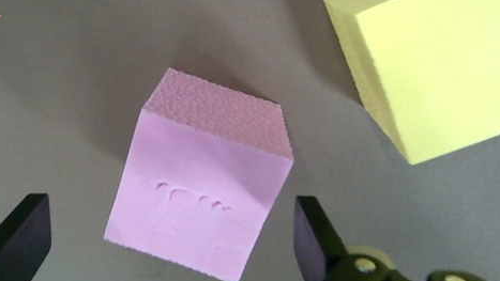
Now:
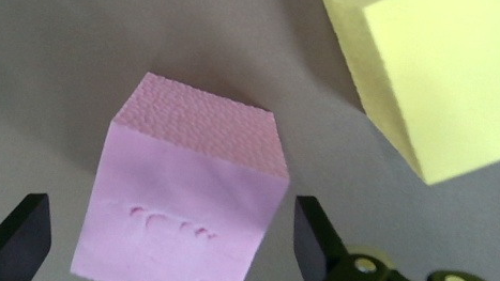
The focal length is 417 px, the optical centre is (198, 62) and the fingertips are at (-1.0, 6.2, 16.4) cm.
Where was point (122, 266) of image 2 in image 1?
[149, 234]
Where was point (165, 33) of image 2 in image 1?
[184, 33]
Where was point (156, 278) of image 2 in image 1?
[178, 244]
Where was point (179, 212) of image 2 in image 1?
[199, 188]
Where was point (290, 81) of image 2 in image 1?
[296, 77]
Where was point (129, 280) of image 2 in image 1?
[154, 246]
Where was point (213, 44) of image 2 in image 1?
[227, 43]
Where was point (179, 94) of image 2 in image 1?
[197, 87]
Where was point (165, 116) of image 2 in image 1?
[186, 106]
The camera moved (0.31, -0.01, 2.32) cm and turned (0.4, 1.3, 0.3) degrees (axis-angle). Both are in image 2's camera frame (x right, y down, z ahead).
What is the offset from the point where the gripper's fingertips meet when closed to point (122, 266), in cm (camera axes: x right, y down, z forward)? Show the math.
Match in image 1: (149, 234)
Lens distortion: small
Corrected for the turn = (149, 234) rotated by (-0.4, -1.3, -0.3) degrees = (140, 238)
Shift in y = 238 - 266 = -28 px
Pixels from centre = 238 - 62 = 176 px
Depth = (focal length × move down - pixels from centre × move ahead) / shift = (417 × (-0.01) - 176 × 2.32) / (-28) = (-4.17 - 408.32) / (-28) = -412.49 / (-28) = 14.7 cm
Right of the camera = (x - centre x) × depth / focal length = (122 - 198) × 14.7 / 417 = -2.7 cm
Down from the camera = (y - centre y) × depth / focal length = (266 - 62) × 14.7 / 417 = 7.2 cm
From the fingertips = (right, down, depth) - fingertips = (-2.7, 7.2, 14.7) - (-1.0, 6.2, 16.4) = (-1.7, 1.0, -1.7) cm
Between the fingers? yes
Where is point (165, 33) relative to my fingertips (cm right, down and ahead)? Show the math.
Match in image 1: (184, 33)
Lens distortion: small
Corrected for the turn = (184, 33) rotated by (-0.4, -1.3, -0.3) degrees = (174, 36)
Shift in x = 174 - 165 = 9 px, too small to triangulate
Estimated depth ≈ 18.4 cm
Right of the camera = (x - centre x) × depth / focal length = (165 - 198) × 18.4 / 417 = -1.5 cm
Down from the camera = (y - centre y) × depth / focal length = (33 - 62) × 18.4 / 417 = -1.3 cm
From the fingertips = (right, down, depth) - fingertips = (-1.5, -1.3, 18.4) - (-1.0, 6.2, 16.4) = (-0.5, -7.5, 2.0) cm
Between the fingers? no
